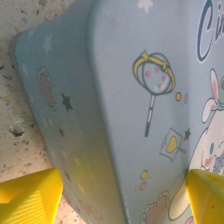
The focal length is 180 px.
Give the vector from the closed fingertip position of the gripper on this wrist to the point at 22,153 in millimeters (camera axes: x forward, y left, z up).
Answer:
(14, 58, 10)

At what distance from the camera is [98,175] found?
2.51 inches

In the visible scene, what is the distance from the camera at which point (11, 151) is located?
10.3 cm

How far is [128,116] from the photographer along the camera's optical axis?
0.05 metres

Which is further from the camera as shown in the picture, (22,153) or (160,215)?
(22,153)

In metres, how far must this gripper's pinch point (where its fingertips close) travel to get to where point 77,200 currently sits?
0.03

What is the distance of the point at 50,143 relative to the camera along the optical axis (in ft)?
0.33

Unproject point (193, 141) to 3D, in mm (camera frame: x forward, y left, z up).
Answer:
(84, -39, -14)

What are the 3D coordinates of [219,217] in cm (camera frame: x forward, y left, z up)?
(6.2, -3.8, -3.7)

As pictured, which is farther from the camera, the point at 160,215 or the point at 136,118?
the point at 160,215

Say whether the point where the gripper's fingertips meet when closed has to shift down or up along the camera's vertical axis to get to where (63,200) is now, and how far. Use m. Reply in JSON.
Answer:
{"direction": "down", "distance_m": 0.030}

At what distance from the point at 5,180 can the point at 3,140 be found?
2.3cm

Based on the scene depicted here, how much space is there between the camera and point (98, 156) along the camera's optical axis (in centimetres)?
5.8

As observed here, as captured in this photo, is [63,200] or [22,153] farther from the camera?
[63,200]

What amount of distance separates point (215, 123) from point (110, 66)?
0.08 meters

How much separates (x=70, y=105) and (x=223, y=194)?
0.06m

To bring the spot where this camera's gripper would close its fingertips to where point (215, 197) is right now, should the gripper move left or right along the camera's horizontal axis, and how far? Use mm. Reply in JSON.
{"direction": "right", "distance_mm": 32}

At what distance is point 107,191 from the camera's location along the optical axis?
64 millimetres

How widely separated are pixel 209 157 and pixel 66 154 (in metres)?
0.08

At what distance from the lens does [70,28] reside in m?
0.04

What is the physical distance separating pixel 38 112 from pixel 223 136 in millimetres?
112

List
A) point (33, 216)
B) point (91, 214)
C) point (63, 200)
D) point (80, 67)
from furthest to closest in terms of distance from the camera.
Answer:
point (63, 200) > point (91, 214) > point (33, 216) > point (80, 67)

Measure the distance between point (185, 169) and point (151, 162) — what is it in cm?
3.1

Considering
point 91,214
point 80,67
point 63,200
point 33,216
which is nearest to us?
point 80,67

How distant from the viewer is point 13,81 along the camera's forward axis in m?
0.10

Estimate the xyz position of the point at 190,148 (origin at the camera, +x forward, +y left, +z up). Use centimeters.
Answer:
(8.2, -3.6, -1.7)

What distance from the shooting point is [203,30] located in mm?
68
